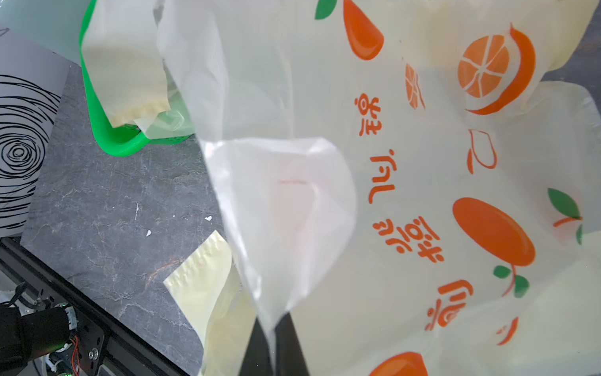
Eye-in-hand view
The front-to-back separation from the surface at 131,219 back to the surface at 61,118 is 9.8 centimetres.
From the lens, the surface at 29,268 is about 48.9 centimetres away.
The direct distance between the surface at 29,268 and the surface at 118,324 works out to 27.5 centimetres.
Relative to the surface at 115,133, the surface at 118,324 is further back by 8.1 centimetres.
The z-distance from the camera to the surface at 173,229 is 38.3 centimetres.
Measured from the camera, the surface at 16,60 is 48.6 centimetres away.
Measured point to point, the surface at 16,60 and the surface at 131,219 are 44.8 centimetres apart.
